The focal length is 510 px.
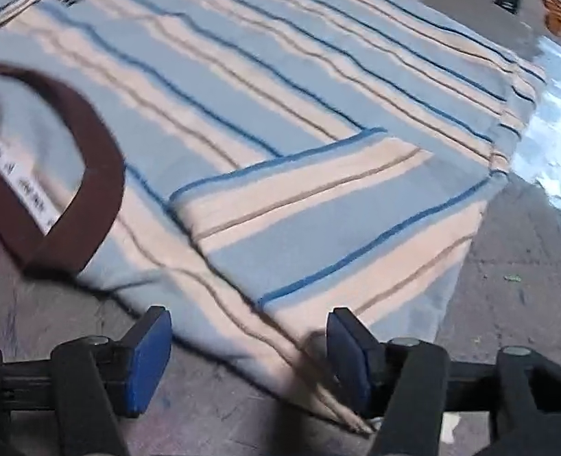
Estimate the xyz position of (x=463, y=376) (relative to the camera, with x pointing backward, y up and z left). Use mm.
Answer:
(-92, -29, -36)

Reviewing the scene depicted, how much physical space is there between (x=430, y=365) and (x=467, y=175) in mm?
202

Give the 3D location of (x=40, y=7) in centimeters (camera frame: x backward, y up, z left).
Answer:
(-28.7, 14.5, 15.9)

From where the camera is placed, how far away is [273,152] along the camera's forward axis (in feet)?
0.818

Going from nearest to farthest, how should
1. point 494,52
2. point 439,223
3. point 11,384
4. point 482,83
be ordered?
point 11,384 < point 439,223 < point 482,83 < point 494,52

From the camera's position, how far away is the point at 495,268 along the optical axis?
24.4 cm

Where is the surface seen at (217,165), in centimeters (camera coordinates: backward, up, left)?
(-23.1, 2.8, 2.9)

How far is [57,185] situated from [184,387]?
0.324 ft

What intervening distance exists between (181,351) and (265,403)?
35 millimetres

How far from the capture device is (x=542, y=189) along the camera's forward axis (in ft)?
0.997

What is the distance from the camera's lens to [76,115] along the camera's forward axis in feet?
0.732

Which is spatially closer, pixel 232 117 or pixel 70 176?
pixel 70 176

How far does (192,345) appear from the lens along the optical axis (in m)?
0.174

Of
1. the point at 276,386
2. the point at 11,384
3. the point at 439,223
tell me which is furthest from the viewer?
the point at 439,223

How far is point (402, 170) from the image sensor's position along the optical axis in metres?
0.259

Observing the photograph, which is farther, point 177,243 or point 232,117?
point 232,117

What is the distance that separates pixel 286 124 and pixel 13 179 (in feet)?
0.470

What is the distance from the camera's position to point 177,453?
0.494 feet

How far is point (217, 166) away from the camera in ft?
0.756

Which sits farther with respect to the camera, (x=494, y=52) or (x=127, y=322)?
(x=494, y=52)

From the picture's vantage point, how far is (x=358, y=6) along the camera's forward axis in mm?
413

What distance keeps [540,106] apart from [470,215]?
21.5 cm

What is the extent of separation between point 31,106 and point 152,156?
6.6 centimetres
